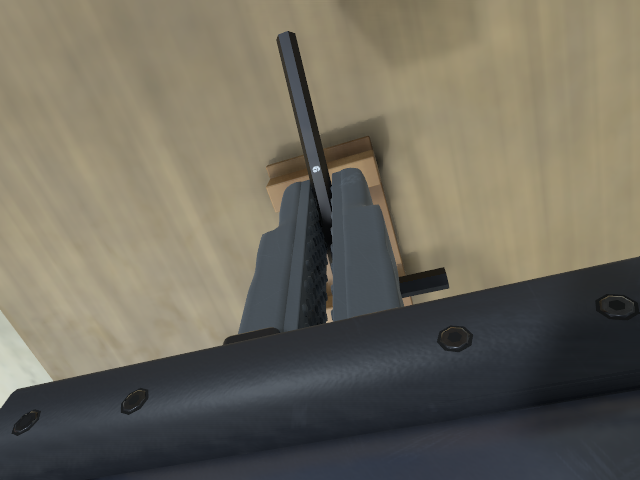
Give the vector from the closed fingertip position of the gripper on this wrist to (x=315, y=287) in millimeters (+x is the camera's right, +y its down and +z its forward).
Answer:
(-5, 27, -39)

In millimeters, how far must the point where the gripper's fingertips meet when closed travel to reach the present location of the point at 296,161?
91

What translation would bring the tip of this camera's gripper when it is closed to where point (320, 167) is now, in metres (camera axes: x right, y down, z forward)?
(-0.003, -0.010, -0.012)

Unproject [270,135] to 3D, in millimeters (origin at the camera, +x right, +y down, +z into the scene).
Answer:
(-27, -57, 239)

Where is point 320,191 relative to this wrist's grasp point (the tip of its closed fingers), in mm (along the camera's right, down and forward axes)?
(-3, -2, -12)

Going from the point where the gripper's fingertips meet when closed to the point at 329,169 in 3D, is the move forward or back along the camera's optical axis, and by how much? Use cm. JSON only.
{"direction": "forward", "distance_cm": 7.2}

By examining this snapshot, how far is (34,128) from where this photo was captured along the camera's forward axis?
0.806 ft

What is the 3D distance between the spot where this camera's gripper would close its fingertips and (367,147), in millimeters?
90

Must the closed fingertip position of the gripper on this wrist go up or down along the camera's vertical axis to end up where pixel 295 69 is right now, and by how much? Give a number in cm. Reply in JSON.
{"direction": "up", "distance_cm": 4.2}

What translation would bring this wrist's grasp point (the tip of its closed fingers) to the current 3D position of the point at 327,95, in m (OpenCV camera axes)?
(0.001, -0.061, 0.073)

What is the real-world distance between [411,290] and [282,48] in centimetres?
9.1

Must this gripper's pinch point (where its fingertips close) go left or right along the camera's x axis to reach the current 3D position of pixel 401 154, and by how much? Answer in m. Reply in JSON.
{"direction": "right", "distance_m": 0.041}

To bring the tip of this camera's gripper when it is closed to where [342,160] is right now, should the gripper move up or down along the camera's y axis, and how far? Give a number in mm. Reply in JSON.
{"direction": "up", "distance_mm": 28}

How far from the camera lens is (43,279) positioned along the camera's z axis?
292mm

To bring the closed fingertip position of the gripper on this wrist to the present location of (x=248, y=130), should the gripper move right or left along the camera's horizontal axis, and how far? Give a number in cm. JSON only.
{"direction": "left", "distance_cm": 4.3}

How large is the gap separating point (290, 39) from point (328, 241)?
0.225ft

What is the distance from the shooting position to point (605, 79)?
216mm

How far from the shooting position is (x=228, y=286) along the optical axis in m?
0.285

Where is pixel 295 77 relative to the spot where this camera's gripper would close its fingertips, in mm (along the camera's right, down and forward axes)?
(-12, -40, -11)
